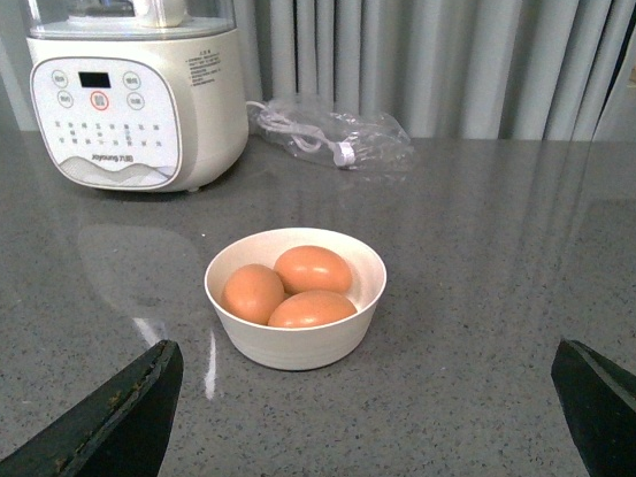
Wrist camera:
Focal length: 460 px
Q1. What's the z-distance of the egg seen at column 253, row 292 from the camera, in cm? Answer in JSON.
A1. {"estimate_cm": 29.5}

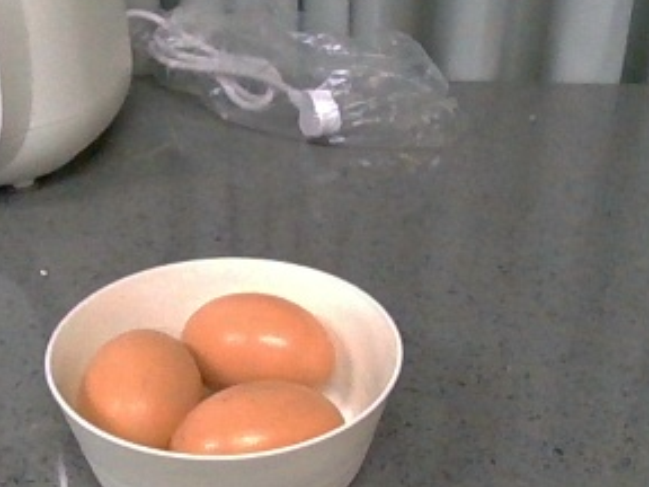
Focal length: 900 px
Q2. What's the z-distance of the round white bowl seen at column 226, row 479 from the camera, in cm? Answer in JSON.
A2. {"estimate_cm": 25.8}

